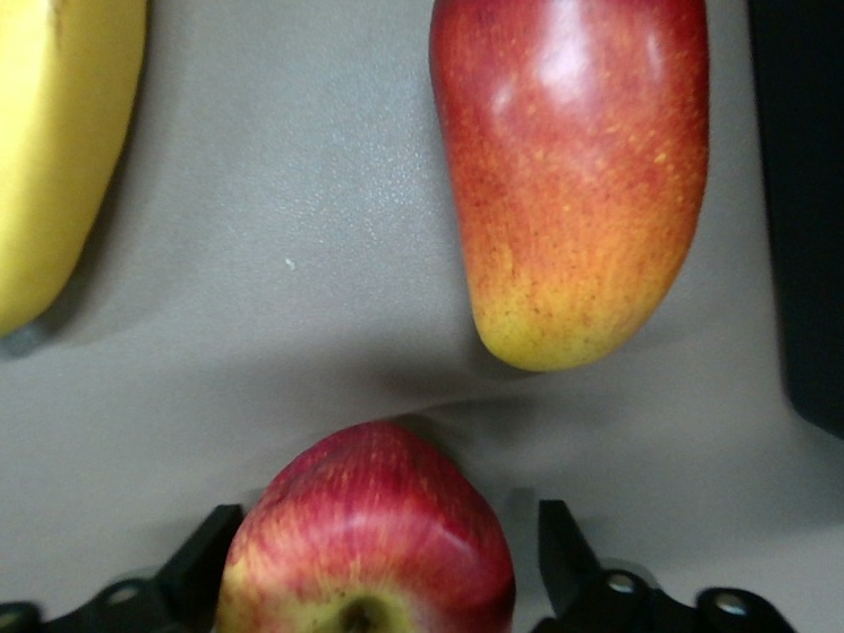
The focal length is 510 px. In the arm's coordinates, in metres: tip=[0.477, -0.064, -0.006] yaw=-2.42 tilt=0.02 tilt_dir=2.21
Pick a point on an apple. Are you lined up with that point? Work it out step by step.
Apple: at (365, 534)
Where the gripper would land: (394, 513)
Offset right in the image: about -0.002 m
Offset up in the image: about 0.025 m, after correcting for the viewing angle (in raw pixels, the point is below the landing spot)
Image right, in the arm's axes = (cos(yaw), sin(yaw)) = (cos(-2.42), sin(-2.42)) = (-0.751, -0.661)
Image up, in the arm's axes = (-sin(yaw), cos(yaw)) = (0.661, -0.751)
Move = offset right * image right + offset up * image up = -0.002 * (-0.751, -0.661) + 0.025 * (0.661, -0.751) = (0.018, -0.017) m
Target = tip + move = (0.477, -0.064) + (0.018, -0.017) = (0.495, -0.081) m
Distance to move = sqrt(0.018^2 + (-0.017)^2) = 0.025 m
Lined up (within 0.02 m)? 0.025 >= 0.02, so no
